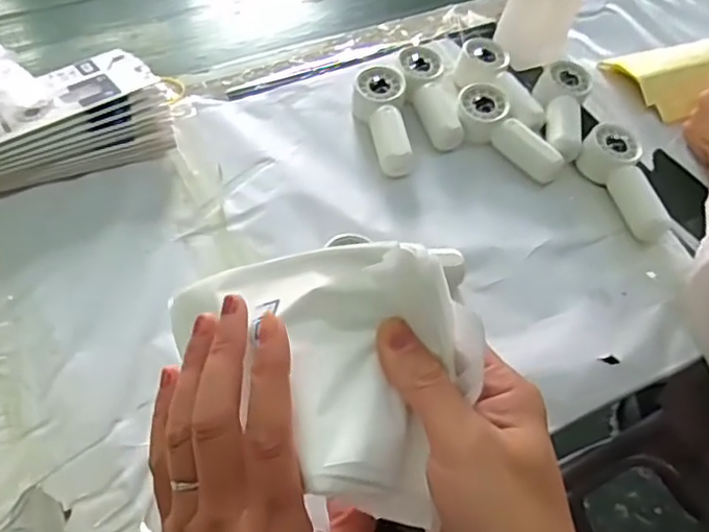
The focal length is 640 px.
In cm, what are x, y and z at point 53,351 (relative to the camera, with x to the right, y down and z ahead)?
(-21.1, 6.0, 43.6)

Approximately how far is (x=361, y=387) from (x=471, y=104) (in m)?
0.381

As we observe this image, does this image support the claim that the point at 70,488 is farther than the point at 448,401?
Yes

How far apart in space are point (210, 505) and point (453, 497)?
10.1 cm

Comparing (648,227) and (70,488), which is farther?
(648,227)

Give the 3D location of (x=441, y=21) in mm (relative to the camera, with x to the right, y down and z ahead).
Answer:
(94, -267, 707)

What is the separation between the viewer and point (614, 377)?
473 millimetres

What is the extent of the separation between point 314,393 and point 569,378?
25.7 centimetres

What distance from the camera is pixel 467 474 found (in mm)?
264

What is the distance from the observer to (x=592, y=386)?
1.529 feet

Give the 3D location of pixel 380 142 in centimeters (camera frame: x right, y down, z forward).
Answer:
(2.2, -10.9, 56.9)

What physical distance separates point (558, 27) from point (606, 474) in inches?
23.79

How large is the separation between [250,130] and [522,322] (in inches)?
11.38

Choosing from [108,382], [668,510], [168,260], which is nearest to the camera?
[108,382]

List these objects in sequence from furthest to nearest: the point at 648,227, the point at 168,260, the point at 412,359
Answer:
the point at 648,227 > the point at 168,260 > the point at 412,359

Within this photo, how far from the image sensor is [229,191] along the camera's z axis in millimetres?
535

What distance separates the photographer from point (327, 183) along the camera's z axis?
550mm

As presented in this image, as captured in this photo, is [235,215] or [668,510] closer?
[235,215]

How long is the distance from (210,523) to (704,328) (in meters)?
0.413

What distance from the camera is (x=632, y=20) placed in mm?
757

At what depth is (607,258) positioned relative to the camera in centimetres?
54.4

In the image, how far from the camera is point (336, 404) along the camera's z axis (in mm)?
281

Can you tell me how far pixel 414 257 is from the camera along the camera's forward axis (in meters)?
0.278
